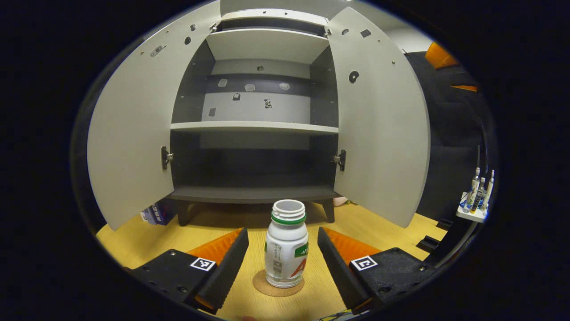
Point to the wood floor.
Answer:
(133,236)

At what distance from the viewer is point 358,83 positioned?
26.1 centimetres

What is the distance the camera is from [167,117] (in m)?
0.236

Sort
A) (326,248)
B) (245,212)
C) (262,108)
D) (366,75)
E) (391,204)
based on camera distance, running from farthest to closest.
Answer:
(262,108), (245,212), (366,75), (391,204), (326,248)

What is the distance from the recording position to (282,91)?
0.574m

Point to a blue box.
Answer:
(154, 212)

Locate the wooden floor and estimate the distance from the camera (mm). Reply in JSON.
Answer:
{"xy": [387, 227], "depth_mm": 367}

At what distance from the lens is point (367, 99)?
0.810 feet

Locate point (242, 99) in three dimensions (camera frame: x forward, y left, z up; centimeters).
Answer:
(54.7, 18.2, 31.7)

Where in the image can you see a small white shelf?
[473,215]

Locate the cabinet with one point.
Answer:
[254,129]

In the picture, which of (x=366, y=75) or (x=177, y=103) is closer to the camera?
(x=366, y=75)

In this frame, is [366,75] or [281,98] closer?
[366,75]

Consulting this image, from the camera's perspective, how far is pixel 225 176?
51.3cm

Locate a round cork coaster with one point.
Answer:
[278, 289]

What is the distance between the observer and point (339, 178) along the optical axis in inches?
14.32

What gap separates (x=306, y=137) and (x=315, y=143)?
8.5cm

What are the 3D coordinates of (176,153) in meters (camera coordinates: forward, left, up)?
(0.312, 0.300, 0.031)

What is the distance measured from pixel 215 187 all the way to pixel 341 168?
1.232 ft

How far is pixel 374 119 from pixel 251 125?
0.907 feet

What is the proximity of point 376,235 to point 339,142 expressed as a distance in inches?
14.48

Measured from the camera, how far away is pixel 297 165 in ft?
2.028

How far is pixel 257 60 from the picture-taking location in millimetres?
522
